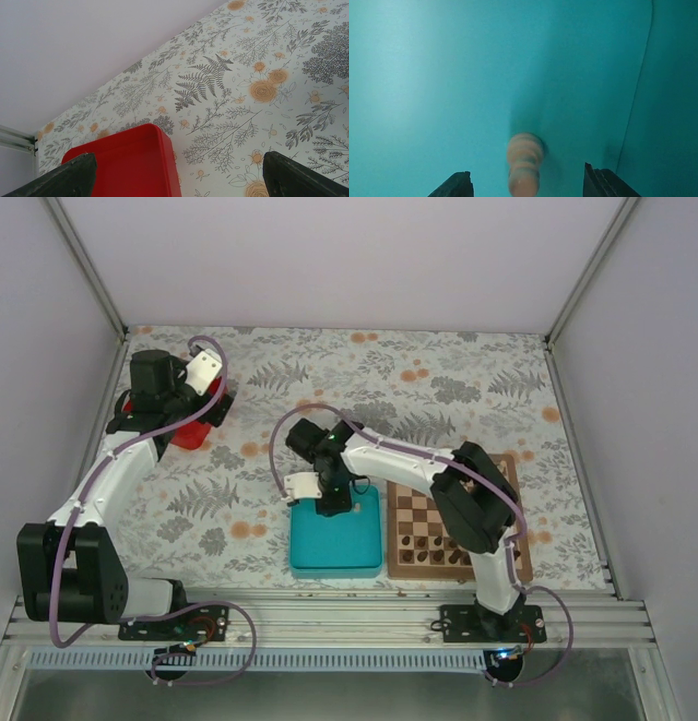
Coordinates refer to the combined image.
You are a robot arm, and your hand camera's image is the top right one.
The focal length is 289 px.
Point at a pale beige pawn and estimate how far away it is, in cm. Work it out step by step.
Position in the image: (524, 165)
Opposite edges: (508, 166), (540, 166)
Span in the image = 540 − 508 = 32 px
Real span ≈ 1.2 cm
Depth = focal length × real span / span in the image = 289 × 1.2 / 32 = 10.8 cm
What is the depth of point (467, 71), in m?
0.11
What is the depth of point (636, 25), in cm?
10.6
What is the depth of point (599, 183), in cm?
8.3
